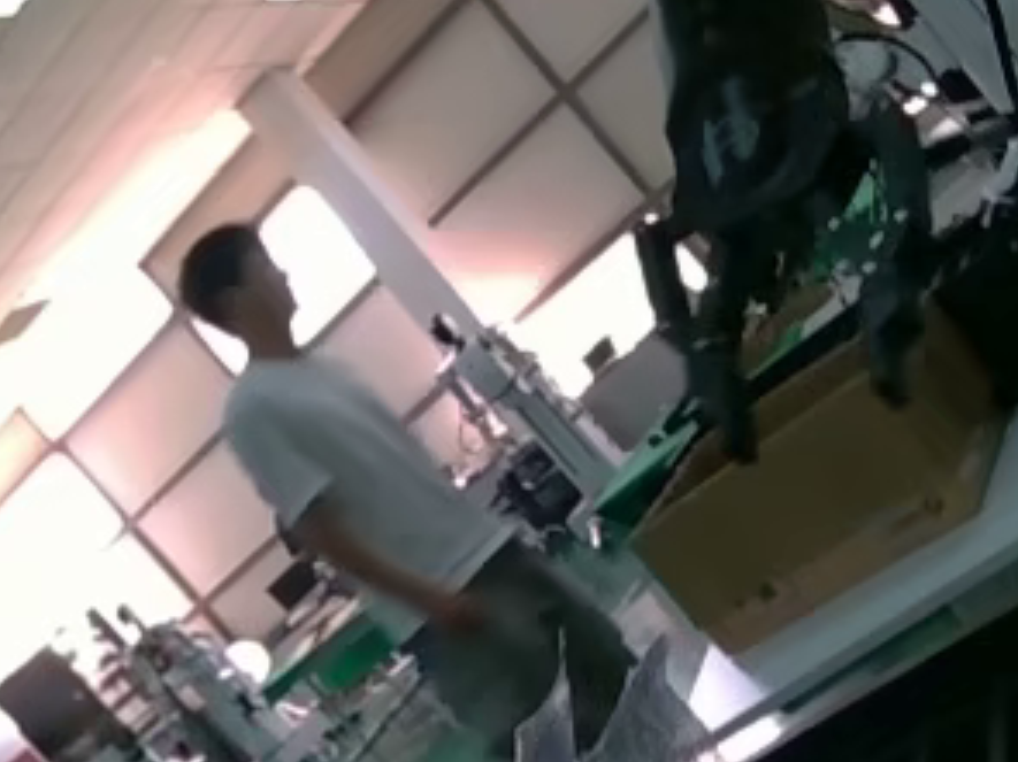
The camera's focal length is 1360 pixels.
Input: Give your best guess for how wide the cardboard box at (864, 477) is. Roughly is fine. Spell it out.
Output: Thirty-eight centimetres
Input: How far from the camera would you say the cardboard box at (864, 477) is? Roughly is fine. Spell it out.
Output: One hundred twenty-two centimetres
